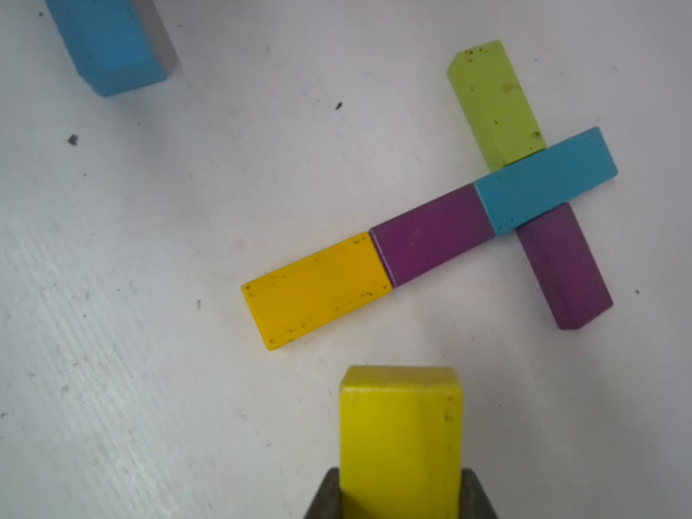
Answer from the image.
Would you say the teal block at x=546, y=180 is wider than 4.6 centimeters?
no
The length of the amber-yellow block at x=315, y=290 is what?
about 6.1 centimeters
Can you estimate how wide the amber-yellow block at x=315, y=290 actually is?
about 2.9 centimeters
closer one? the lime block at x=495, y=102 / the amber-yellow block at x=315, y=290
the amber-yellow block
Which of the purple block at x=428, y=234 or the bright yellow flat rectangular block at x=399, y=427 is the shorter distance from the camera?
the bright yellow flat rectangular block
